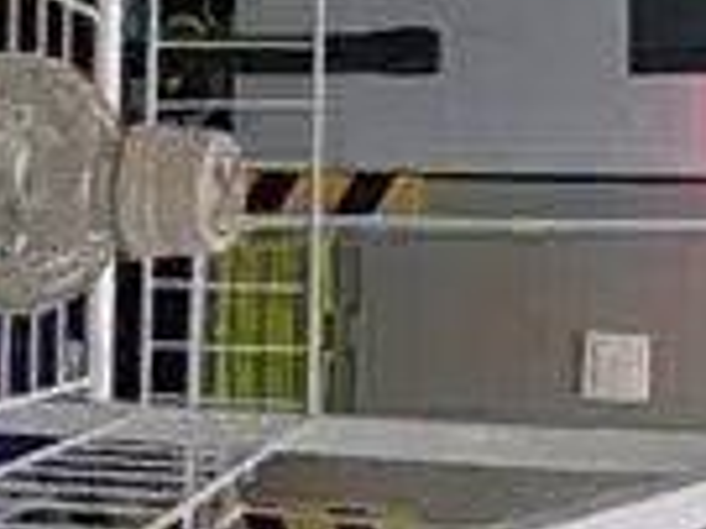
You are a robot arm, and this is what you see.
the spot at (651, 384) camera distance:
2.04m.
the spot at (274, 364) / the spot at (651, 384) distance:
0.69m.
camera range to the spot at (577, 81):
2.11m.
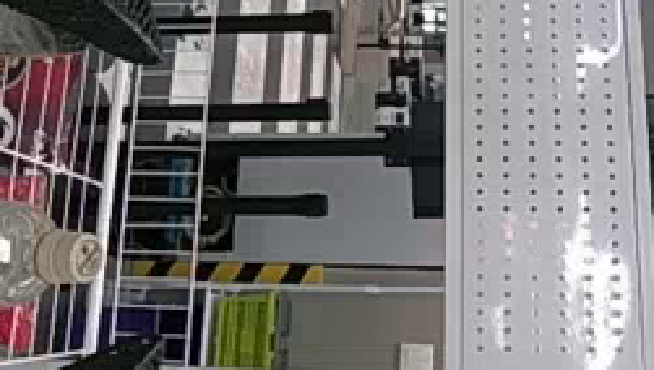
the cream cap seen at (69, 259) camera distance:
0.33m.
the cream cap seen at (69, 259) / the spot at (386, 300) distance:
1.87m.
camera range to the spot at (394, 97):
8.88m.
